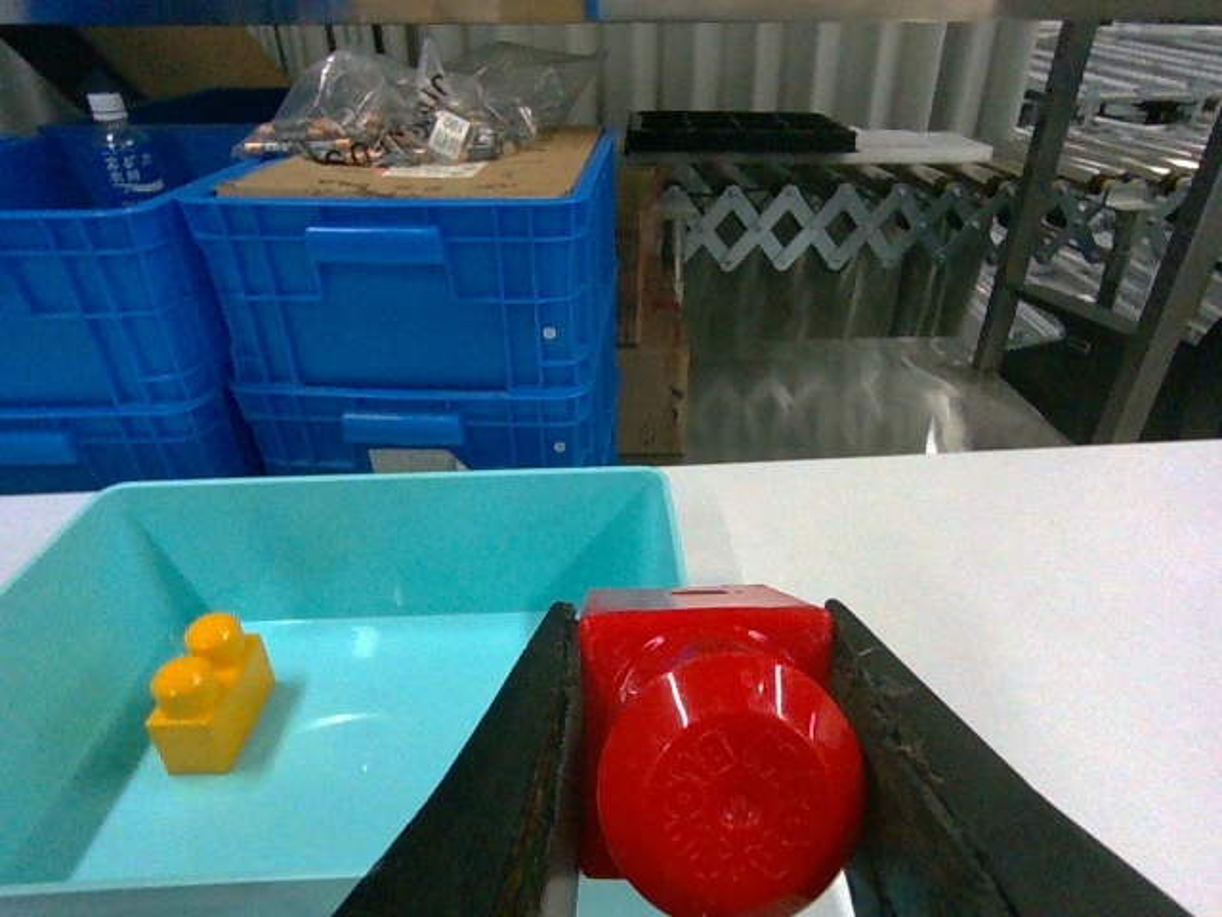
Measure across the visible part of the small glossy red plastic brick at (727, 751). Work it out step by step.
True size ~ 2.8 cm
Edges: (587, 753), (859, 750)
Size in pixels = sqrt((859 - 587)**2 + (753 - 750)**2) = 272 px
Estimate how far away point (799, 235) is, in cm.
150.8
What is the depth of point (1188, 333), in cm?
118.3
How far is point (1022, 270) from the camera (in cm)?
130.8
